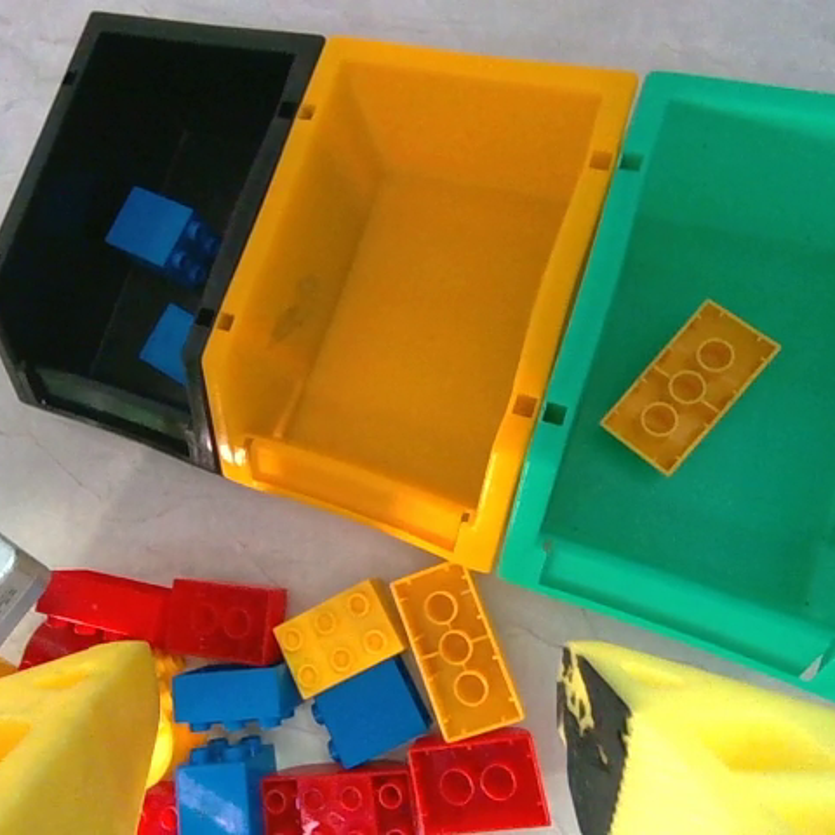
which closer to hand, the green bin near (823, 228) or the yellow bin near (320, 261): The yellow bin
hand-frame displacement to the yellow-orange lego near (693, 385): 13.0 cm to the right, 3.0 cm down, 17.0 cm forward
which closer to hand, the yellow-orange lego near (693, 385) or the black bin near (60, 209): The yellow-orange lego
